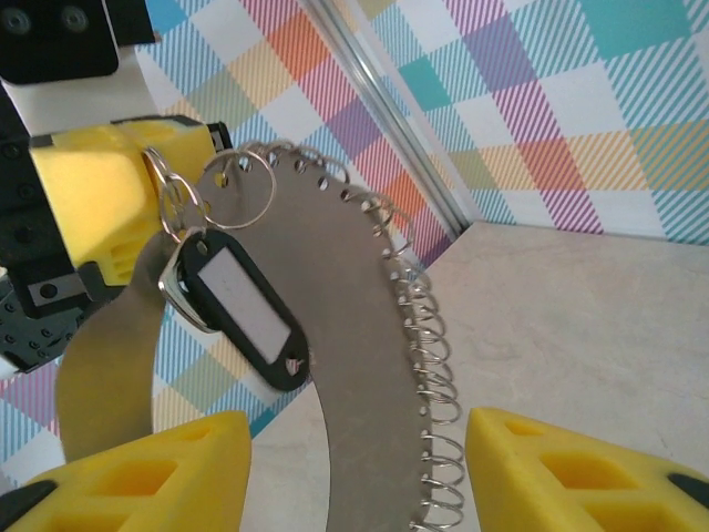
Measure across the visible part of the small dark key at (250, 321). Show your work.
Physical size ≈ 5.7 cm
Endpoints: (187, 236), (299, 386)
Size in the image = sqrt((299 - 187)^2 + (386 - 236)^2) = 187 px
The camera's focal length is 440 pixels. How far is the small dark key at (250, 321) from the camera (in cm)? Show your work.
Distance from the camera = focal length * physical size / size in the image = 440 * 5.7 / 187 = 13.4 cm
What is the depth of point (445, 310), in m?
0.728
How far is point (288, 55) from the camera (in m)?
0.763
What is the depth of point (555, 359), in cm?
52.4
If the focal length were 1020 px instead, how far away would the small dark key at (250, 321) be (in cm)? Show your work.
Distance from the camera = focal length * physical size / size in the image = 1020 * 5.7 / 187 = 31.1 cm
